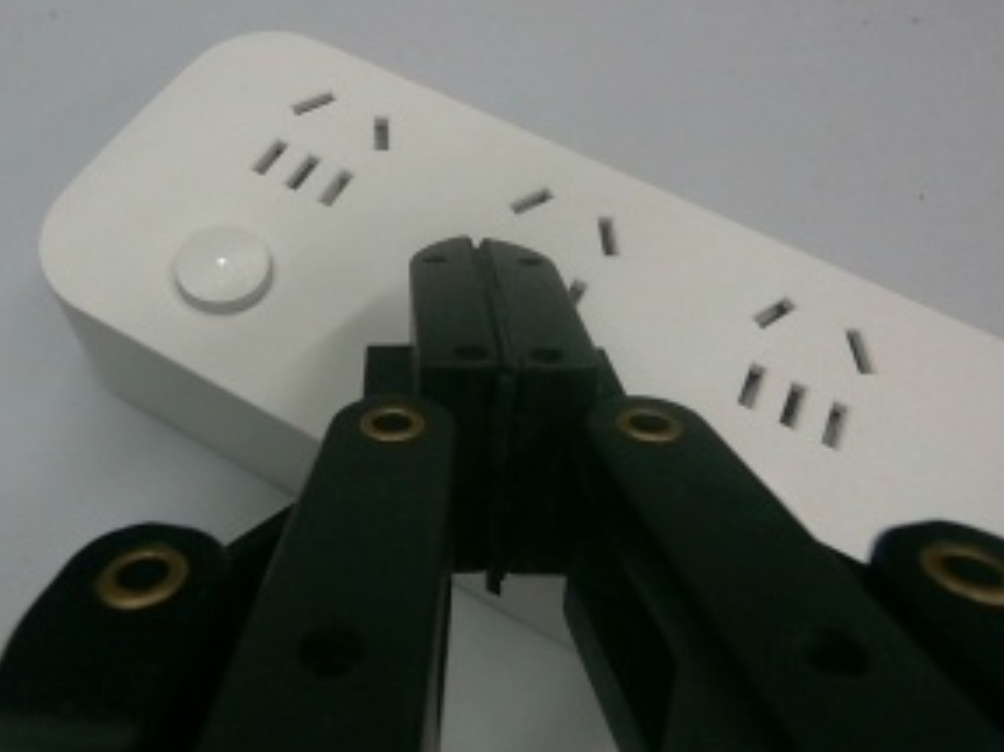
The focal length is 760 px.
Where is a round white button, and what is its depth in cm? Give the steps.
Pixel: (225, 267)
Edge pixels: (173, 271), (271, 271)
Size in the image = 271 - 173 = 98 px
True size ≈ 1.5 cm
Depth = focal length * true size / size in the image = 760 * 1.5 / 98 = 11.6 cm
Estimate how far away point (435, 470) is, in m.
0.07
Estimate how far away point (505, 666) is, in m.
0.12
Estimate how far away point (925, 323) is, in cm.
12.1
